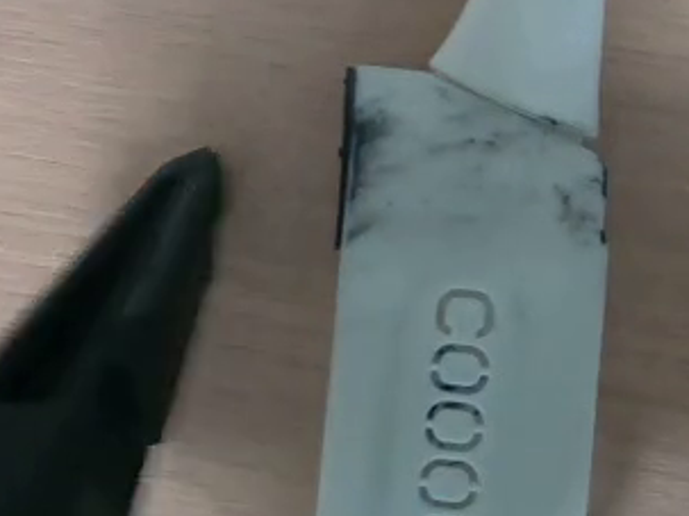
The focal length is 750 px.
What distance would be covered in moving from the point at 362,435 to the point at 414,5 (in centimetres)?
8.3

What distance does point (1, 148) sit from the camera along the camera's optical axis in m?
0.15

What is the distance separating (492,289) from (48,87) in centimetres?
9.7

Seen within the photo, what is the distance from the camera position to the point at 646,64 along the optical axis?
0.14m

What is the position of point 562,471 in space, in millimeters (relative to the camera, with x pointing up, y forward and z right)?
(-32, 110, 33)

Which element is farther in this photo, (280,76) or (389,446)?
(280,76)

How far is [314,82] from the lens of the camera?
0.15 meters

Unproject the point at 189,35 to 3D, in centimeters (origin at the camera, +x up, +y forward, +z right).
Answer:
(4.4, 15.0, -3.0)

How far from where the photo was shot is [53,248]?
149 mm

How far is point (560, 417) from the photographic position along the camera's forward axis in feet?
0.36

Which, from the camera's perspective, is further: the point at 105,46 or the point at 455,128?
the point at 105,46

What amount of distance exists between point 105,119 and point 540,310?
9.2 cm

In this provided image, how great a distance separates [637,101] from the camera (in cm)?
13.7

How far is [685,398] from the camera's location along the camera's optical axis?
0.14m

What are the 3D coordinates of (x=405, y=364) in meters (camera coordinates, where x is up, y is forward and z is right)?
(-0.016, 0.113, 0.010)

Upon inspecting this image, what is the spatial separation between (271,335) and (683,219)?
8.1 centimetres

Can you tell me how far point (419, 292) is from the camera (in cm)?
11.3

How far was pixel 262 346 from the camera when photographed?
0.14m

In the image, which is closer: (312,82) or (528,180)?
(528,180)

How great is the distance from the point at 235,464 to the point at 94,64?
81 millimetres
